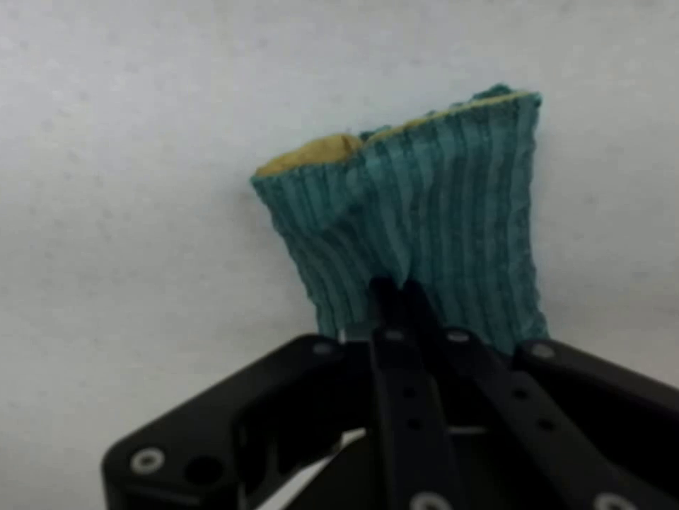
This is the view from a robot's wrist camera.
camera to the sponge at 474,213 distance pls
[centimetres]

Roughly 15.4 cm.

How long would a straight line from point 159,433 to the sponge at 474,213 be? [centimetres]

Roughly 10.5 cm.

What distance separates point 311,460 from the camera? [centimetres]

Roughly 11.8 cm.

